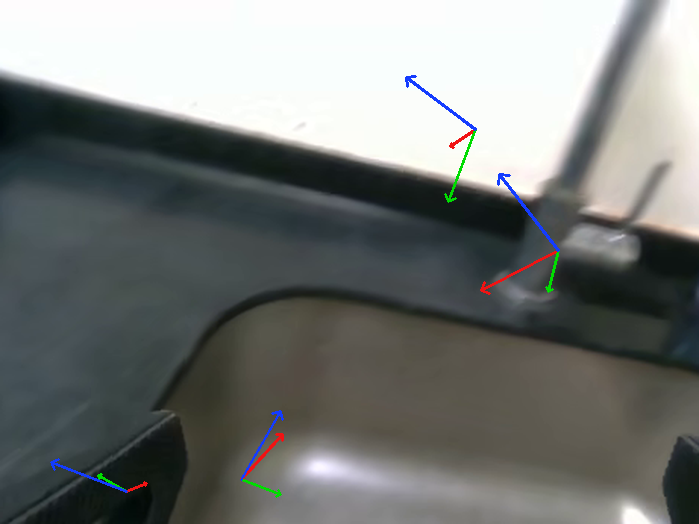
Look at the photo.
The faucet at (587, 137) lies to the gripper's right.
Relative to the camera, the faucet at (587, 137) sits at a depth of 35.2 centimetres.
